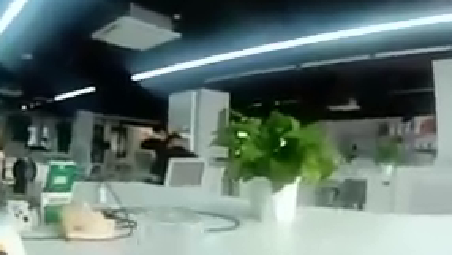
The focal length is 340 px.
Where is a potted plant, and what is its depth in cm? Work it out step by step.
Position in the image: (274, 152)
Opposite edges: (239, 180), (323, 132)
Size in pixels = √((323 − 239)² + (180 − 132)²) = 97 px
Actual size ≈ 27.4 cm
Distance = focal length × actual size ÷ size in pixels = 340 × 27.4 ÷ 97 = 96.0 cm
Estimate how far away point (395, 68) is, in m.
4.509
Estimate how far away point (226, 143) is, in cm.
98.6
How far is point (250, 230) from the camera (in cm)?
82.6
